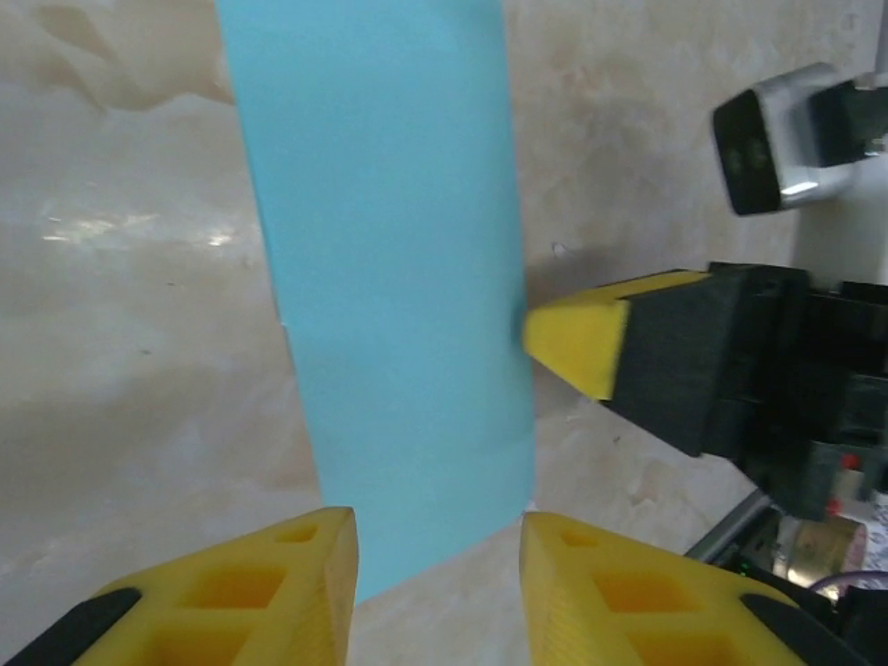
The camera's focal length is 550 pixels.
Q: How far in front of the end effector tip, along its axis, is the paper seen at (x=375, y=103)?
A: About 10.7 centimetres.
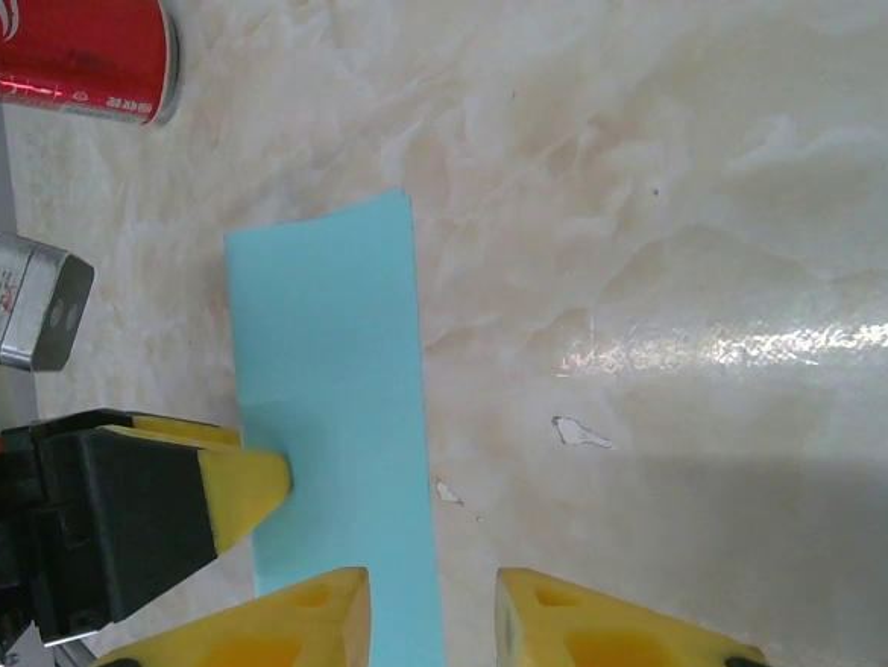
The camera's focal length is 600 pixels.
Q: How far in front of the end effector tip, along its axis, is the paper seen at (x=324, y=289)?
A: About 14.6 centimetres.
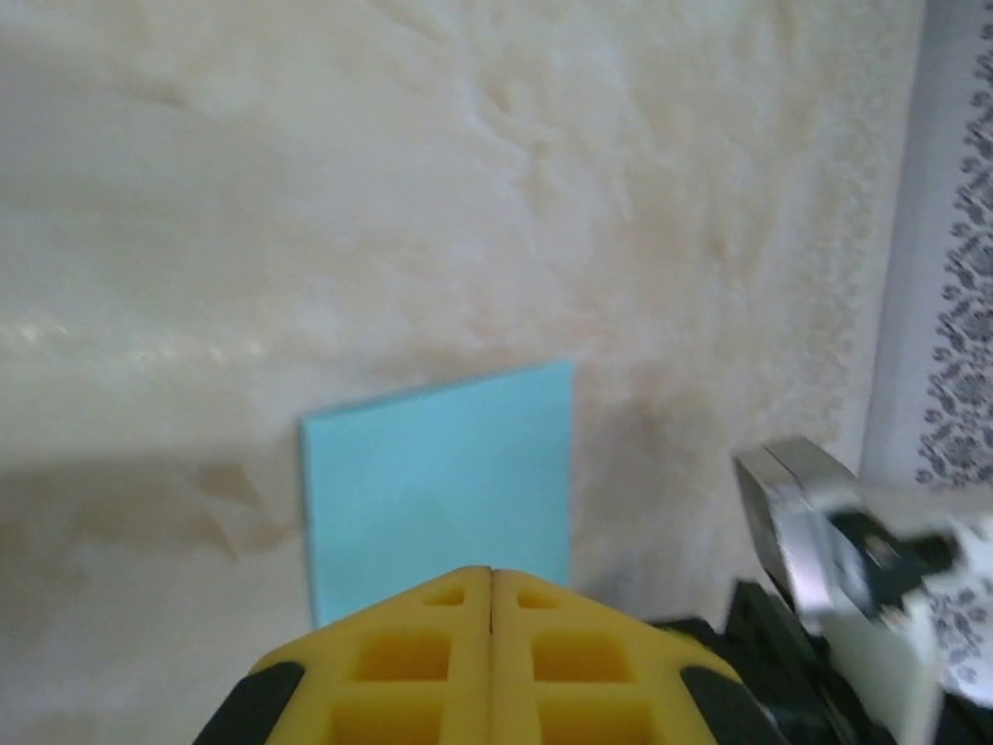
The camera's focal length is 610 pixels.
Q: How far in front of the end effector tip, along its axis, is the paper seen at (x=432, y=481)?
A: About 6.2 centimetres.
